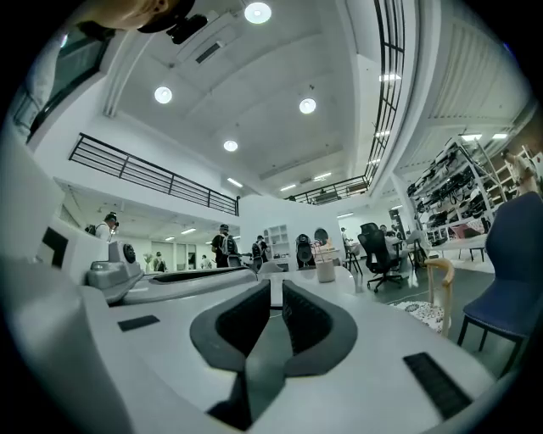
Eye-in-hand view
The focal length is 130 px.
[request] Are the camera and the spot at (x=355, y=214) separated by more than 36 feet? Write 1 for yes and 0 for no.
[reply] 0
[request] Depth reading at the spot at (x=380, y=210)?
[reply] around 17.0 feet
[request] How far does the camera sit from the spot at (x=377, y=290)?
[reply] around 5.6 feet
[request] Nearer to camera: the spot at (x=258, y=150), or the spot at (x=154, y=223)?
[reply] the spot at (x=154, y=223)
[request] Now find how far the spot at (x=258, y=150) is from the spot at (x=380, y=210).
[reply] around 22.3 feet
